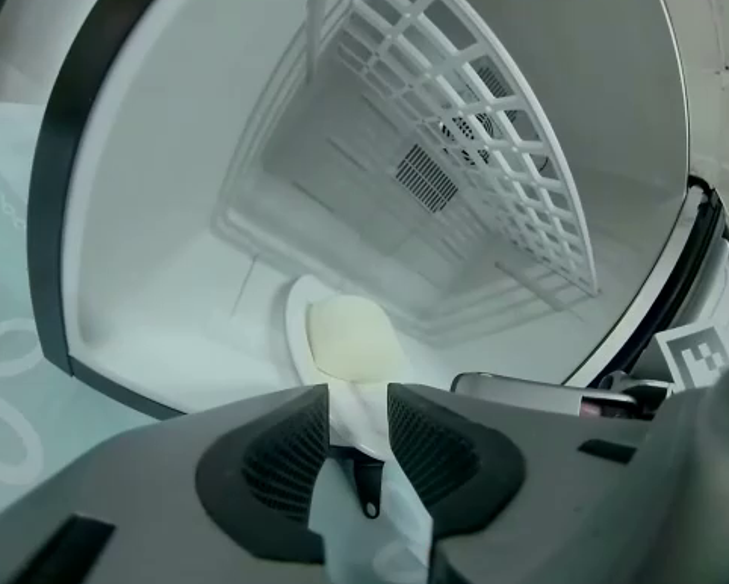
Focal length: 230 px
Input: Tell me the distance from the viewpoint to the fridge located at (165, 183). (Unit: inches)
Output: 2.7 inches.
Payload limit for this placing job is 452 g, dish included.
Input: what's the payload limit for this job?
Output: 452 g
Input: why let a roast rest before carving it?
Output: Resting helps the meat hold on to its juices when it's cut.
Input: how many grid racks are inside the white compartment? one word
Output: One
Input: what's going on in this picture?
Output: A gripper is holding a white dish with a pale cream item on it, at the opening of a white compartment with a grid rack inside.
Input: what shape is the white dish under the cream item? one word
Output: Oval
